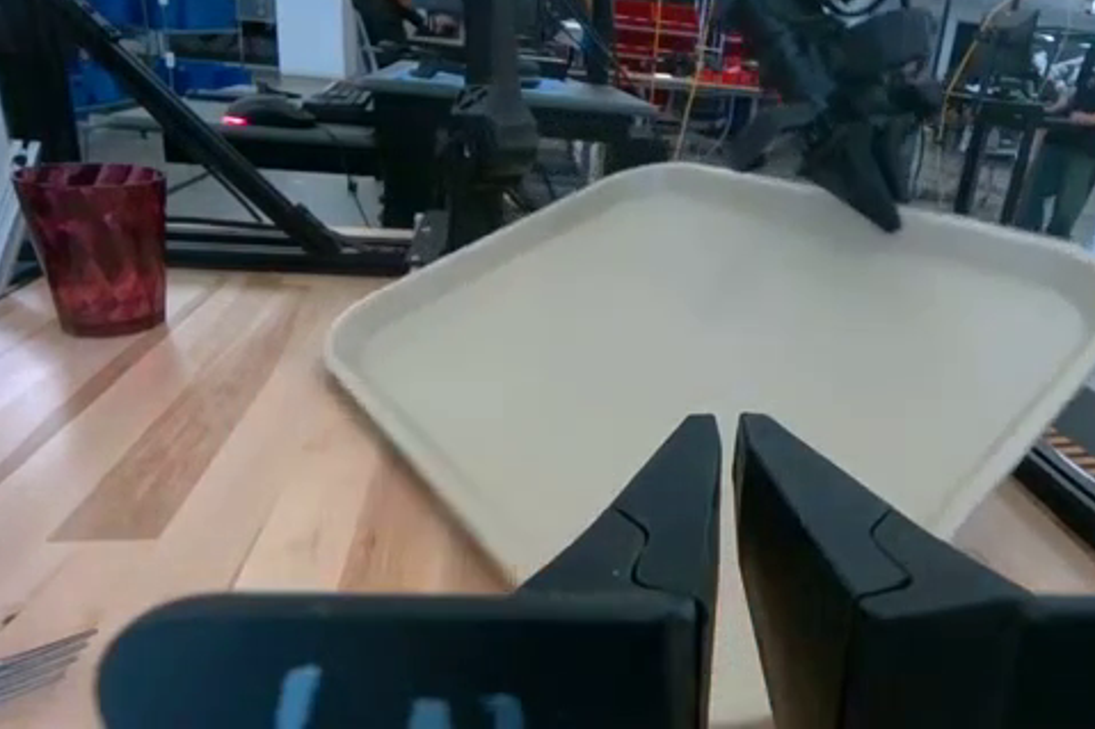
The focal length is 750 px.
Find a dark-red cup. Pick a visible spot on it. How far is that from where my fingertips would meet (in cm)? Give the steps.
Where the fingertips would meet: pixel (729, 447), depth ≈ 10.9 cm
Dark-red cup: pixel (92, 204), depth ≈ 49.5 cm
Ahead = object depth - fingertip depth = 49.5 - 10.9 = 38.6 cm
Right of the fingertips ≈ -39.1 cm
Down from the fingertips ≈ -9.7 cm
Distance = sqrt(ahead^2 + right^2 + down^2) = sqrt(38.6^2 + (-39.1)^2 + (-9.7)^2) = 55.8 cm
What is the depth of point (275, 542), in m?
0.344
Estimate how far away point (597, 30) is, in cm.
159.2
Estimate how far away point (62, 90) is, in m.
0.614
